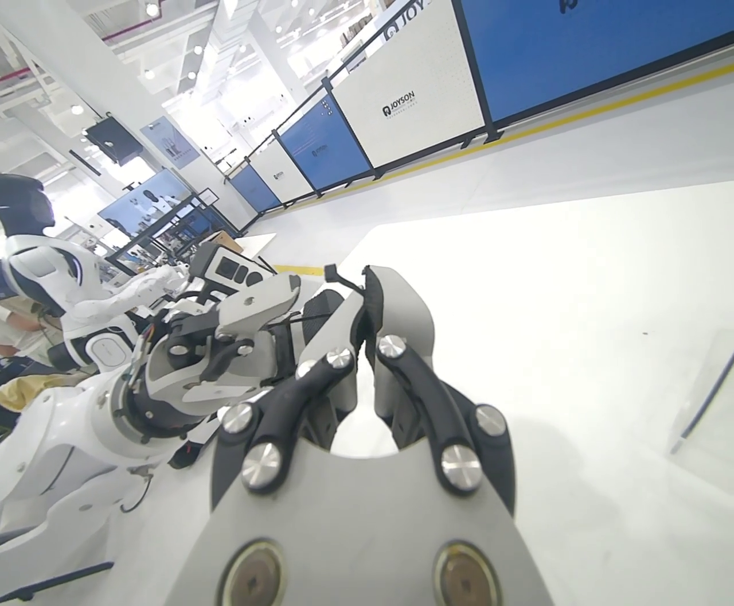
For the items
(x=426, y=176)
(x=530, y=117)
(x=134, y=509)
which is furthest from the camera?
(x=426, y=176)

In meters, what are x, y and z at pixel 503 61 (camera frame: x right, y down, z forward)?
(0.860, -1.595, 1.821)

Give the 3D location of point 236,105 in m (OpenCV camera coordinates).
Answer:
(-2.609, -3.203, 4.553)

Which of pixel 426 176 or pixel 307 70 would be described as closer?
pixel 426 176

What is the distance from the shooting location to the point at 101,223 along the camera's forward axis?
3516 mm

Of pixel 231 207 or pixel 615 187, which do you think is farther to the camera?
pixel 231 207

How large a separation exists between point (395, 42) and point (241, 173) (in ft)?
11.278

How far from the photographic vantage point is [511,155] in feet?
6.212

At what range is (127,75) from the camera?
3.262 m

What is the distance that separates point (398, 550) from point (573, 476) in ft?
0.782

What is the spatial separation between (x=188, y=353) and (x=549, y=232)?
445 millimetres

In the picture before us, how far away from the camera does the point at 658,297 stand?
255 millimetres

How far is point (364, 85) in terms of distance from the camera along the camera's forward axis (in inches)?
95.93

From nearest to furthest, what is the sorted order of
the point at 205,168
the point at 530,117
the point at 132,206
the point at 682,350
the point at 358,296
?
the point at 358,296 < the point at 682,350 < the point at 530,117 < the point at 132,206 < the point at 205,168

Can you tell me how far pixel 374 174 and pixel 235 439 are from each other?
345.5 cm

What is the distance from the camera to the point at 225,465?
0.061m

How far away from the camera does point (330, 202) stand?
3.496 meters

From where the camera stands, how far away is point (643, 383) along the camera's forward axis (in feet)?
0.718

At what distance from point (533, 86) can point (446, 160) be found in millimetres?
803

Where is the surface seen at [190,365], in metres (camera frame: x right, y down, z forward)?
(-0.128, 0.054, 0.169)

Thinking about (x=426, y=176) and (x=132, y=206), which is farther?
(x=132, y=206)

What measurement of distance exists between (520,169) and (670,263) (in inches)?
70.12

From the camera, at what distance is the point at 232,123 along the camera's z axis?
15.300ft
